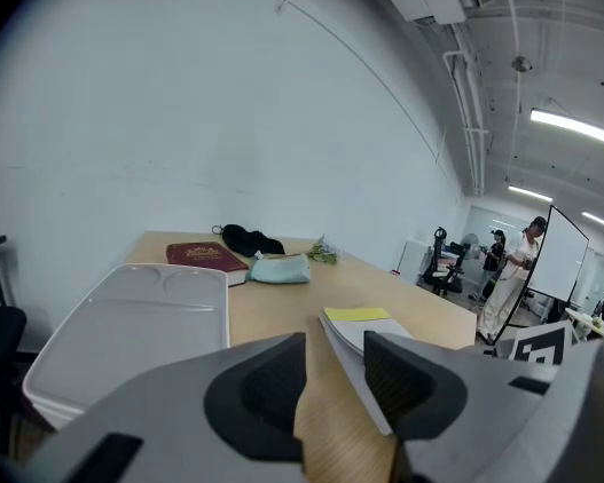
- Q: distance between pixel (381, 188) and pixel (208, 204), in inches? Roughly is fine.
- 55 inches
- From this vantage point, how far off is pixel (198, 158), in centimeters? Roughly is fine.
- The depth is 69 centimeters.
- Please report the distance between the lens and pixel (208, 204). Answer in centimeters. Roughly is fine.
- Pixel (208, 204) sits about 77 centimeters away.
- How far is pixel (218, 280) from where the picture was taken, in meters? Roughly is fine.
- Pixel (218, 280) sits about 0.27 meters away.
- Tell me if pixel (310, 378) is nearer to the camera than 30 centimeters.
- yes
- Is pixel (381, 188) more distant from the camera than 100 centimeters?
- yes
